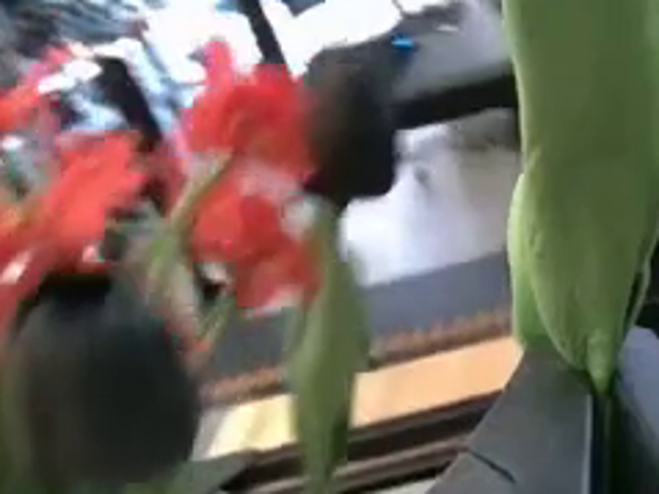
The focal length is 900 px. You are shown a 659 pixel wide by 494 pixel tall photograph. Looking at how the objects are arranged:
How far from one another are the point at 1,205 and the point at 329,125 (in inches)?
3.23

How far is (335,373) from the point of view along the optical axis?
26.7cm

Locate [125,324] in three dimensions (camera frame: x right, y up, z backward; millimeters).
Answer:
(-38, -15, -181)

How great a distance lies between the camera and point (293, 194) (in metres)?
0.238

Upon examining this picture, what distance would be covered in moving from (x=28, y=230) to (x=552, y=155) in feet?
0.542

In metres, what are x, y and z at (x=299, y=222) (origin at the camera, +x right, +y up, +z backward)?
(-0.007, 0.007, -0.243)

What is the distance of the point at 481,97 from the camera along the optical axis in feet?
3.537

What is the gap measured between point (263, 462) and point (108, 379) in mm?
581

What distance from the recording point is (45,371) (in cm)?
17.7

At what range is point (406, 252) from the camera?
3.376 metres

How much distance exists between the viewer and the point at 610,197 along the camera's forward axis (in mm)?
93

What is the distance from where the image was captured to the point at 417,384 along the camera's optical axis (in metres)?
0.756

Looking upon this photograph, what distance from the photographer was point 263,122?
0.729ft

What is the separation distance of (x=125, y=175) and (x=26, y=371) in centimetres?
7.8

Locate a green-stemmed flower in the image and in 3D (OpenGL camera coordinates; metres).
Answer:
[583, 37], at (0.027, 0.022, -0.090)
